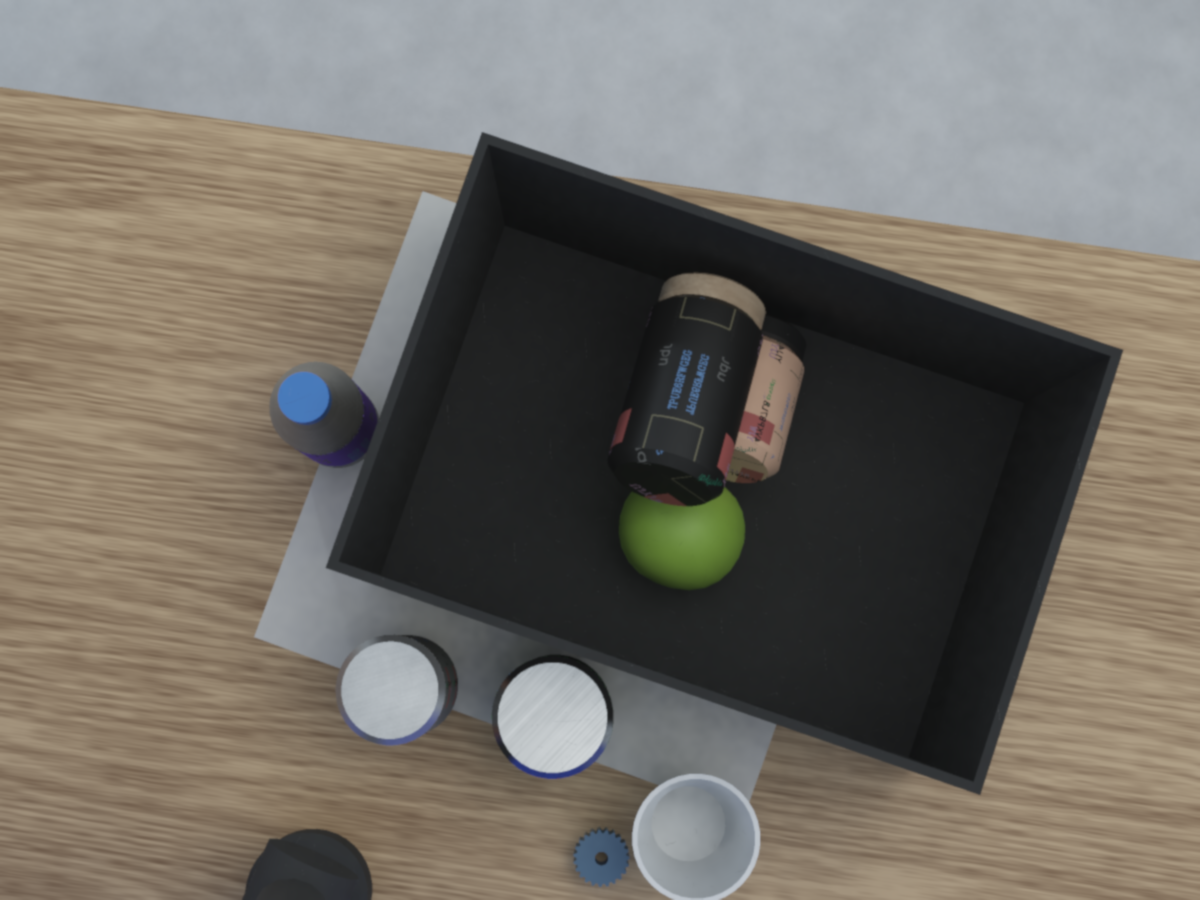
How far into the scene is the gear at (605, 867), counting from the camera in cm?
approx. 125 cm
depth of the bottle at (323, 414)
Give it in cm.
approx. 114 cm
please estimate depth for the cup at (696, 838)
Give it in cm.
approx. 127 cm
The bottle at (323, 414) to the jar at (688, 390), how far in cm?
approx. 22 cm
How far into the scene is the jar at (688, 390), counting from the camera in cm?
approx. 113 cm
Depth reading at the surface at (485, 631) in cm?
approx. 129 cm
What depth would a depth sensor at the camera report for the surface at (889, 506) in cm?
approx. 129 cm
